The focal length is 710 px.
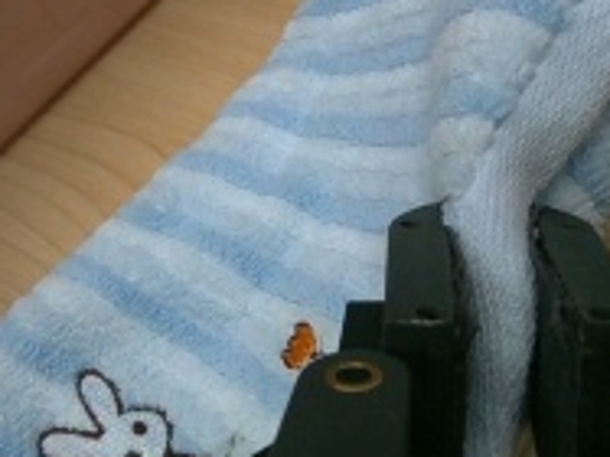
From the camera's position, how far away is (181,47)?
10.67 inches

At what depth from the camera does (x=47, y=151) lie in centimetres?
26.0

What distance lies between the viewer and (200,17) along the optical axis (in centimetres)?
27.9

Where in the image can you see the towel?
(419,135)

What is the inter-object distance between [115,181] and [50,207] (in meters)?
0.023

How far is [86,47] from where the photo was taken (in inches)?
10.86

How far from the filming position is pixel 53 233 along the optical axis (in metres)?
0.234

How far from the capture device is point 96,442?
0.345 ft

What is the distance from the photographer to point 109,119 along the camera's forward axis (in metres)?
0.259

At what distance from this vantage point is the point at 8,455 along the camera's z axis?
0.107 meters

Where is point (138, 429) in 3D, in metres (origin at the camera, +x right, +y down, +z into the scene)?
(-0.023, 0.028, 0.104)

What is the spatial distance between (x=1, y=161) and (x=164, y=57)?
67 mm

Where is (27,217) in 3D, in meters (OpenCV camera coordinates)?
(-0.087, -0.004, 0.243)
